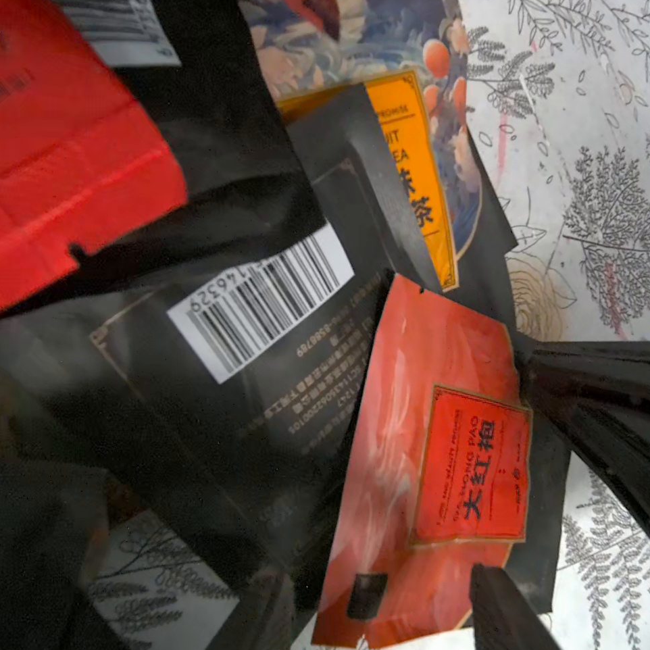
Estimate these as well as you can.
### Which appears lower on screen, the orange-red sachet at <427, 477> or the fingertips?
the fingertips

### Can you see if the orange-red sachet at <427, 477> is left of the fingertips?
no

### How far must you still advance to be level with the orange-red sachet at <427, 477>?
~0.9 inches

